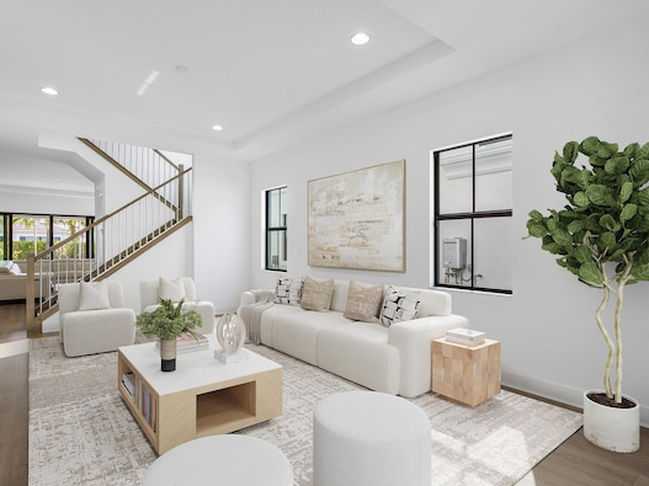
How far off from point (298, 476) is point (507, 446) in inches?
52.1

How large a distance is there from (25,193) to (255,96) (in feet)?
35.6

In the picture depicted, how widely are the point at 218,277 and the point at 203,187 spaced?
161 cm

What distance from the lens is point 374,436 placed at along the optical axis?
1.67 m

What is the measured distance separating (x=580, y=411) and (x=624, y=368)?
0.45m

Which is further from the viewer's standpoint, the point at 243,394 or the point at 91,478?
the point at 243,394

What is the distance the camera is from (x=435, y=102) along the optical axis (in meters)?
4.12

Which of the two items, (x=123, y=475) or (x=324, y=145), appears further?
(x=324, y=145)

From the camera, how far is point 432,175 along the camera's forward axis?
13.8 ft

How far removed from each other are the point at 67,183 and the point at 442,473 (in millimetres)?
12040

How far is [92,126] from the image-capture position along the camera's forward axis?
5.23 metres

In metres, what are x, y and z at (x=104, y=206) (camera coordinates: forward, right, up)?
(6.98, -4.07, 0.68)

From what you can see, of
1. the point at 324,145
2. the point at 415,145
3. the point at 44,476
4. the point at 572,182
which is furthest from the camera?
the point at 324,145

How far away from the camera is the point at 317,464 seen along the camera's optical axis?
1805 mm

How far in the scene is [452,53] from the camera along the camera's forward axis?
3275 millimetres

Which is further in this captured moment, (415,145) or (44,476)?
(415,145)

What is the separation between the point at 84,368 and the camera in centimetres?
372

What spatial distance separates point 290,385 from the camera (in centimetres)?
336

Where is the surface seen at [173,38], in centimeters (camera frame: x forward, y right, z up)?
(323, -128, 173)

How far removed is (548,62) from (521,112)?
1.37 ft

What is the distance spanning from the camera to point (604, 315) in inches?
118

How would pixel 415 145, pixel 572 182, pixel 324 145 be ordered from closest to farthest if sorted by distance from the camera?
1. pixel 572 182
2. pixel 415 145
3. pixel 324 145

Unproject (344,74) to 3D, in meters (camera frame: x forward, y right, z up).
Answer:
(3.99, 0.19, 1.73)
